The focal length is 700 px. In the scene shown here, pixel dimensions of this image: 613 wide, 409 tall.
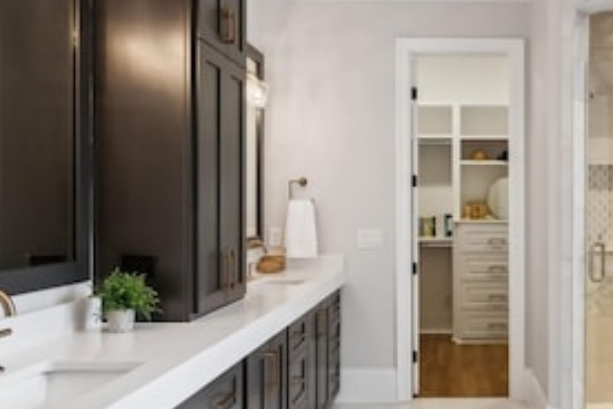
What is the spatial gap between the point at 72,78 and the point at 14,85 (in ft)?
0.85

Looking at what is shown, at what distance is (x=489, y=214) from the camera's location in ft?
22.5

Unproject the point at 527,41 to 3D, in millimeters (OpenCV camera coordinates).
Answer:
(1441, -1070, 4439)

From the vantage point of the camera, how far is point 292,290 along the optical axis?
3347 mm

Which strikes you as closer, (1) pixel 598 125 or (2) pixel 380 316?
(1) pixel 598 125

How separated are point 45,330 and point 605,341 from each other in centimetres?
297

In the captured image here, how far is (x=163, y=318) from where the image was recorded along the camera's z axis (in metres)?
2.53

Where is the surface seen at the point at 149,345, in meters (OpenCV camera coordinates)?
(-0.42, 0.40, 2.10)

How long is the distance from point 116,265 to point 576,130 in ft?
7.26

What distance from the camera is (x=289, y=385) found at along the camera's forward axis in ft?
10.2

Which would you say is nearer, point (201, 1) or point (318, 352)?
point (201, 1)

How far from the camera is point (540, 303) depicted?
3.93 m

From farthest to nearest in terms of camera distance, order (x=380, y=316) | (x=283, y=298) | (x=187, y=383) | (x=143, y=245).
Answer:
1. (x=380, y=316)
2. (x=283, y=298)
3. (x=143, y=245)
4. (x=187, y=383)

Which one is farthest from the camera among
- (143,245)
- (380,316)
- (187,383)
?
(380,316)

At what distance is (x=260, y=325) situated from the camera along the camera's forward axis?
8.33 ft

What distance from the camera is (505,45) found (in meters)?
4.48

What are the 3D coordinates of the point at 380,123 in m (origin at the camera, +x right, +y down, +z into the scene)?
(0.50, -0.53, 4.61)

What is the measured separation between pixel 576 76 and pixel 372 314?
6.80ft

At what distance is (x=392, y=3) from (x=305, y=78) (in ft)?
2.45

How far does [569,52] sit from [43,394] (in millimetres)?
2768

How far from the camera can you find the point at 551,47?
11.7 ft

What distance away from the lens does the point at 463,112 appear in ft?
22.7

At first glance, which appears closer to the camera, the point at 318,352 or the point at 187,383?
the point at 187,383
